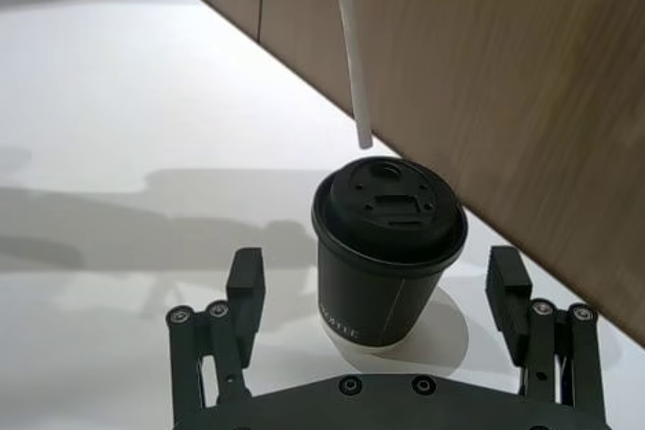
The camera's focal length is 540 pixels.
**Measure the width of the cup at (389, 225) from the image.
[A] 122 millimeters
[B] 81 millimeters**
B

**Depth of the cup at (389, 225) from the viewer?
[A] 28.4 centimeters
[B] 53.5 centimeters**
A

